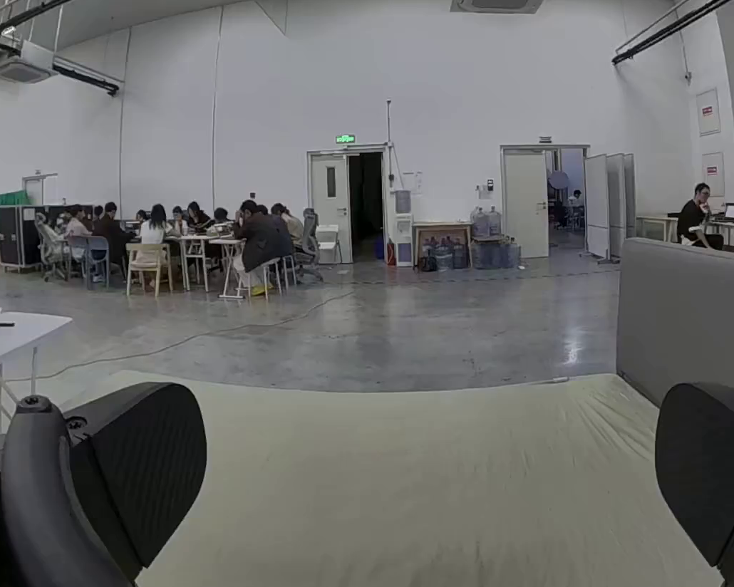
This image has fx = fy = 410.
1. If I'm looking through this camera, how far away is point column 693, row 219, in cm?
376.5 cm
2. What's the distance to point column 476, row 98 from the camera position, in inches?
258.9 in
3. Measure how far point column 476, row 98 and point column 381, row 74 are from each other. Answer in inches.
72.3 in
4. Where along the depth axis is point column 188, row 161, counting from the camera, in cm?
738.8 cm
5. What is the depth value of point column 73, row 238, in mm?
5336 mm
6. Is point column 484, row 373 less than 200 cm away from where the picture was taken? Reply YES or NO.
NO
